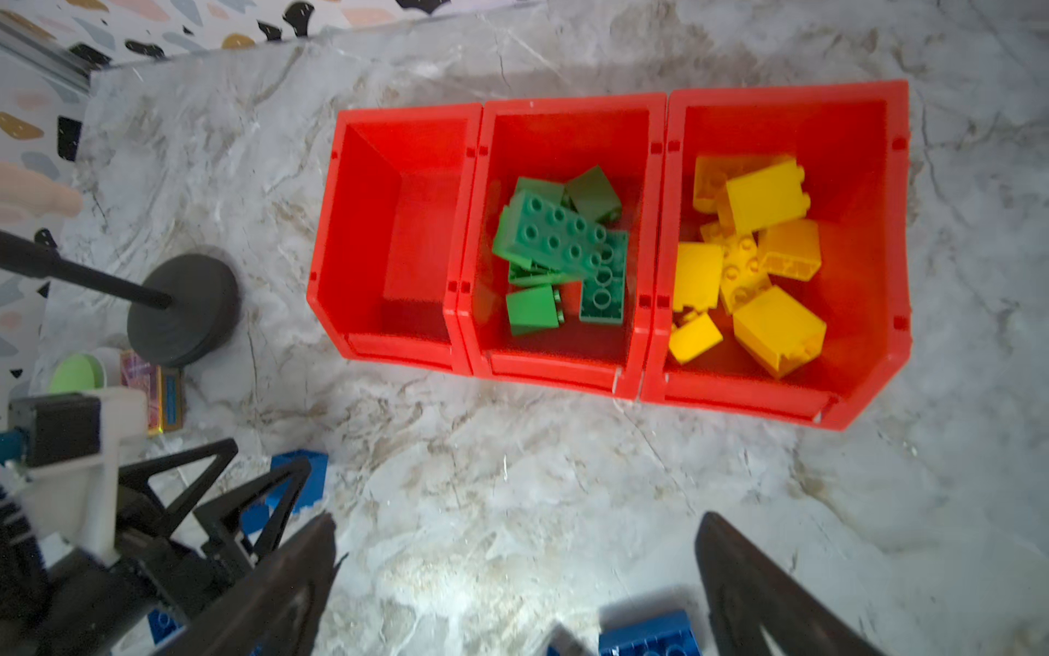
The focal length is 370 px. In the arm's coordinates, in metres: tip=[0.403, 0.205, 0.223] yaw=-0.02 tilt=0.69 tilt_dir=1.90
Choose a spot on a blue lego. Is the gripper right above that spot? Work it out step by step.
Blue lego: at (661, 636)
Going straight down, the gripper lands at: (583, 440)
Offset right in the picture ~ 0.049 m
Offset up in the picture ~ -0.115 m
Picture right, in the arm's axes = (cos(yaw), sin(yaw)) = (cos(-0.02), sin(-0.02)) = (1.000, -0.020)
Picture up, in the arm's axes = (-sin(yaw), cos(yaw)) = (0.020, 1.000)
Move = offset right * picture right + offset up * picture up = 0.049 * (1.000, -0.020) + (-0.115) * (0.020, 1.000) = (0.047, -0.116) m
Target = tip + move = (0.403, 0.205) + (0.047, -0.116) = (0.450, 0.089) m
Length of the move = sqrt(0.047**2 + (-0.116)**2) = 0.125 m
Lined up (within 0.02 m)? 0.125 >= 0.02, so no
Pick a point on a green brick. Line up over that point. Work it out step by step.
Green brick: at (591, 192)
Going straight down, the gripper lands at: (583, 440)
Offset right in the picture ~ 0.015 m
Offset up in the picture ~ 0.179 m
Picture right, in the arm's axes = (cos(yaw), sin(yaw)) = (cos(-0.02), sin(-0.02)) = (1.000, -0.020)
Picture up, in the arm's axes = (-sin(yaw), cos(yaw)) = (0.020, 1.000)
Move = offset right * picture right + offset up * picture up = 0.015 * (1.000, -0.020) + 0.179 * (0.020, 1.000) = (0.019, 0.179) m
Target = tip + move = (0.403, 0.205) + (0.019, 0.179) = (0.422, 0.384) m
Length of the move = sqrt(0.019**2 + 0.179**2) = 0.180 m
Lined up before the move (within 0.02 m)? 0.180 >= 0.02, so no
